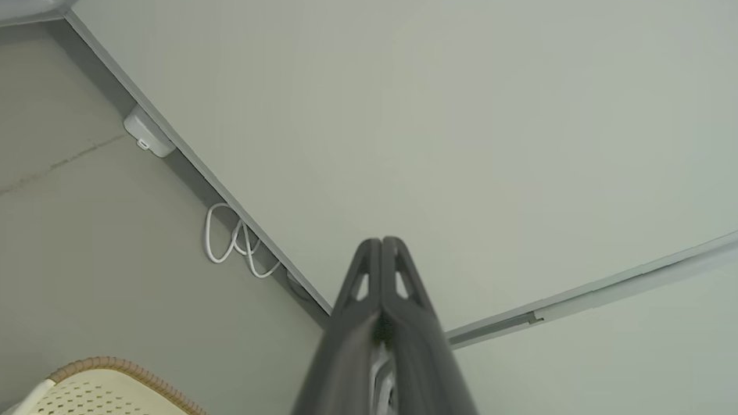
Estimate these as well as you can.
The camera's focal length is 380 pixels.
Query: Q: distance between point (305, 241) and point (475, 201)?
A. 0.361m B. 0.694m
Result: A
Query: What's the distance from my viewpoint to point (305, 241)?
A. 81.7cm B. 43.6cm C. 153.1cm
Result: A
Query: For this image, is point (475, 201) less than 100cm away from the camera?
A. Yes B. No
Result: A
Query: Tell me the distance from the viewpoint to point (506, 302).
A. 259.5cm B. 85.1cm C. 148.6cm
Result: B
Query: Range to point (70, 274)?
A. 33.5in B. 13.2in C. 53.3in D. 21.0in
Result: D
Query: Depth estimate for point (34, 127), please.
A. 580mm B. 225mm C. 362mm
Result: A
